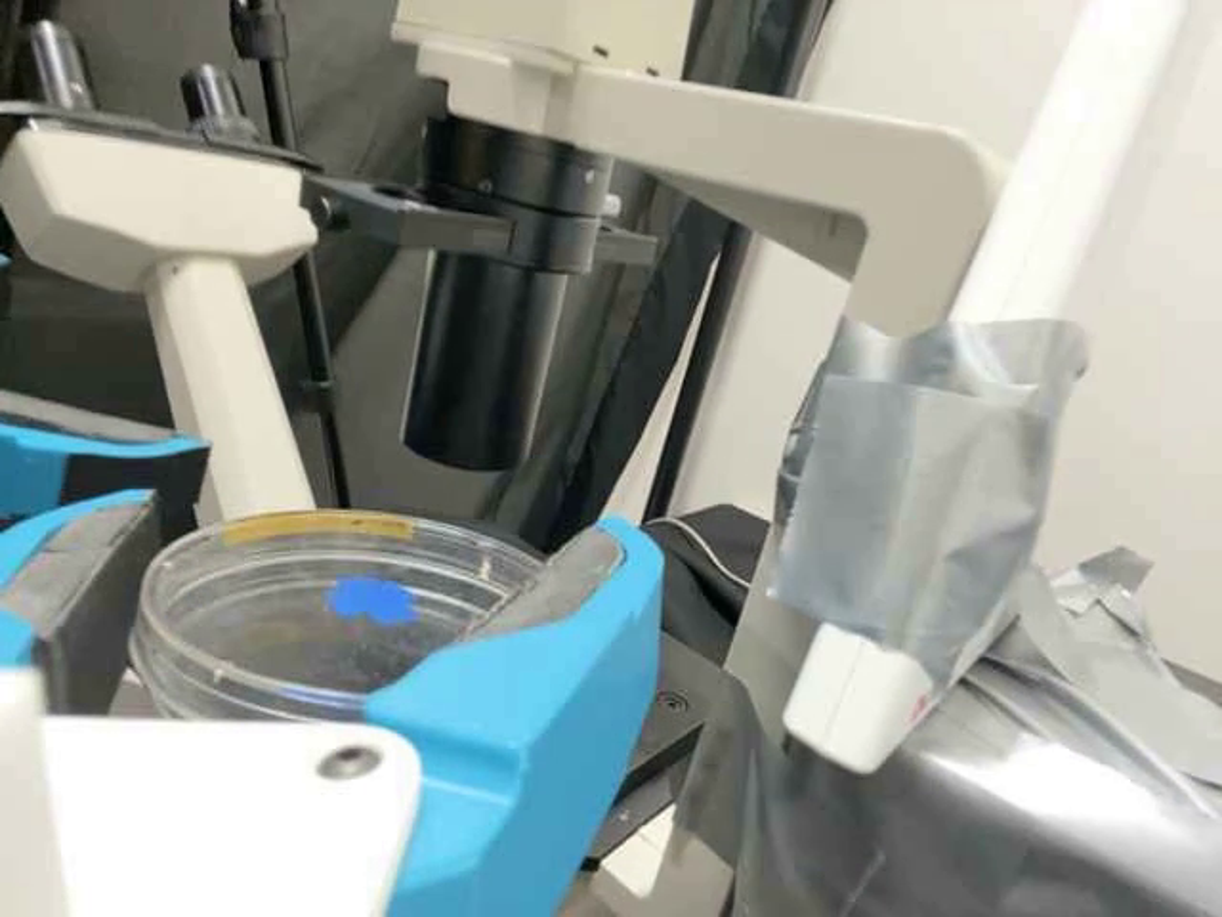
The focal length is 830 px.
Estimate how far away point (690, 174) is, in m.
0.21
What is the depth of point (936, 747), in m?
0.18
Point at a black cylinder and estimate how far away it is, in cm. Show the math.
Location: (52, 75)
Edges: (20, 74), (82, 62)
Apparent size = √((82 - 20)² + (74 - 62)²) = 63 px
Real size ≈ 2.8 cm
Depth = focal length · real size / apparent size = 830 · 2.8 / 63 = 36.9 cm
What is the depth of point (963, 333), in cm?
16.7
